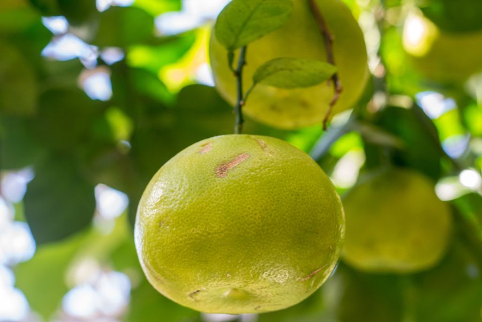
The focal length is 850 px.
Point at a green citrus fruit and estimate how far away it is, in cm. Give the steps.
Position in the image: (239, 226)
Edges: (135, 236), (342, 217)
Size in pixels = sqrt((342 - 135)**2 + (236 - 217)**2) = 208 px
Actual size ~ 8.9 cm
Depth = focal length * actual size / size in pixels = 850 * 8.9 / 208 = 36.4 cm
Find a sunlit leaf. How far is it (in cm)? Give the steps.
Position in the image: (293, 72)
Edges: (253, 75), (335, 70)
Size in pixels = sqrt((335 - 253)**2 + (75 - 70)**2) = 82 px
Actual size ~ 4.0 cm
Depth = focal length * actual size / size in pixels = 850 * 4.0 / 82 = 41.5 cm
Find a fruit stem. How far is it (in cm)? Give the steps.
Position in the image: (239, 92)
Edges: (238, 133), (242, 46)
Size in pixels = sqrt((242 - 238)**2 + (133 - 46)**2) = 87 px
Actual size ~ 4.2 cm
Depth = focal length * actual size / size in pixels = 850 * 4.2 / 87 = 41.0 cm
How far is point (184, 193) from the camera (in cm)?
36.2
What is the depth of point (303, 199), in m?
0.361
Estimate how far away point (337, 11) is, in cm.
46.1
